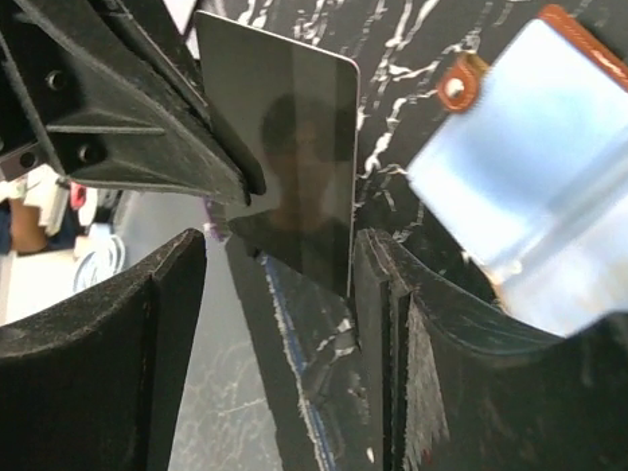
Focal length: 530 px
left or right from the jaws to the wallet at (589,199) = Right
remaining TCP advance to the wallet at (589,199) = 0.039 meters
